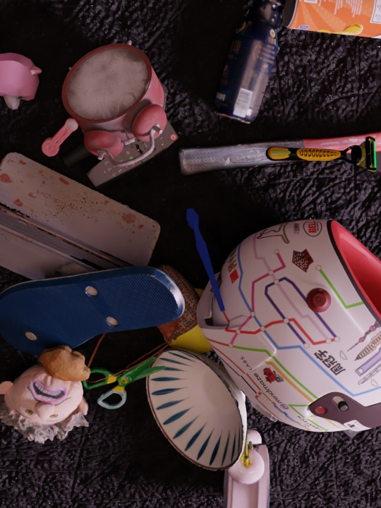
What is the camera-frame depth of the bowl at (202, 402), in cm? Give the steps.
Opposite edges: (197, 353), (197, 465)
Physical size parallel to the image plane ≈ 15.3 cm
Apparent size = 465 − 353 = 112 px
Focal length ≈ 650 px
Distance = focal length × physical size / apparent size = 650 × 15.3 / 112 = 88.8 cm
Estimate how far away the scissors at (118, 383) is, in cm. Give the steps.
Opposite edges: (99, 405), (155, 356)
Physical size parallel to the image plane ≈ 10.2 cm
Apparent size = √((155 − 99)² + (405 − 356)²) = 74 px
Distance = focal length × physical size / apparent size = 650 × 10.2 / 74 = 89.6 cm
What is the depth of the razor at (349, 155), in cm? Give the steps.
Opposite edges: (267, 157), (376, 152)
Physical size parallel to the image plane ≈ 13.8 cm
Apparent size = √((376 − 267)² + (157 − 152)²) = 109 px
Distance = focal length × physical size / apparent size = 650 × 13.8 / 109 = 82.3 cm
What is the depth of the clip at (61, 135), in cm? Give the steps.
Opposite edges: (43, 153), (76, 121)
Physical size parallel to the image plane ≈ 5.6 cm
Apparent size = √((76 − 43)² + (153 − 121)²) = 46 px
Distance = focal length × physical size / apparent size = 650 × 5.6 / 46 = 79.1 cm
